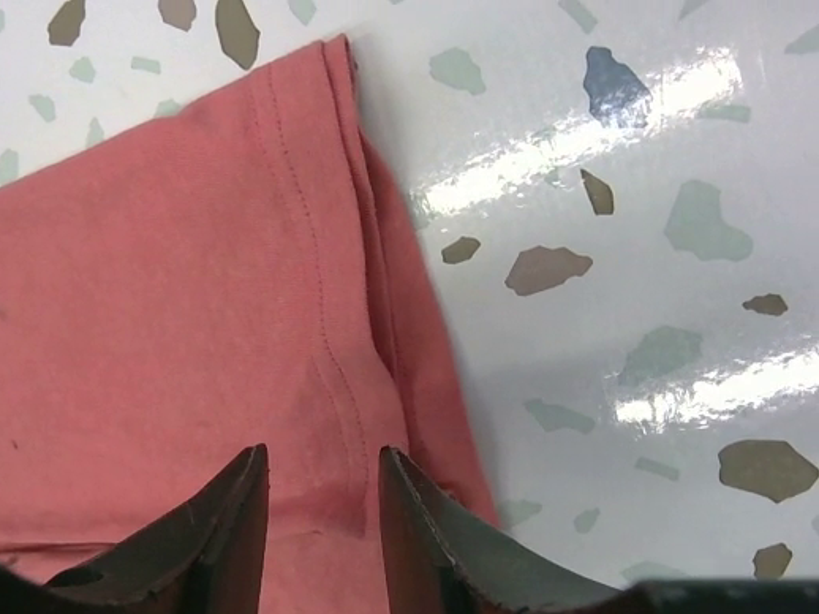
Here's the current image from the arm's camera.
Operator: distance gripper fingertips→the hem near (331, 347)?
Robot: 4.4 cm.
